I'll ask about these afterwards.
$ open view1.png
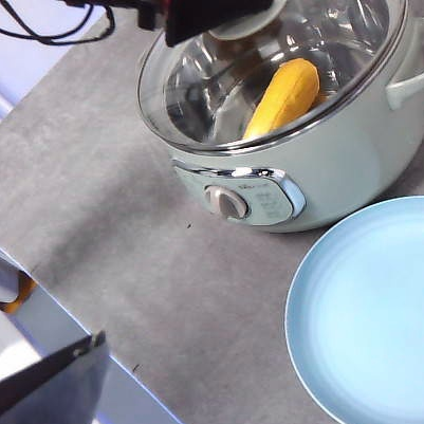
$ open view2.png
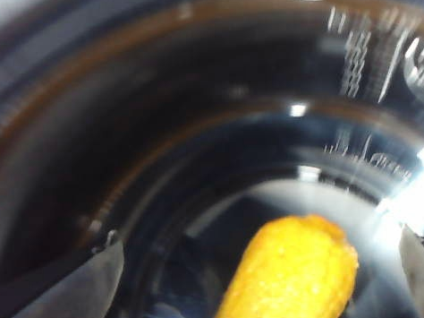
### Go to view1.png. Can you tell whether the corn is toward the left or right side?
Right.

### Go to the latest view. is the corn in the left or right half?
Right.

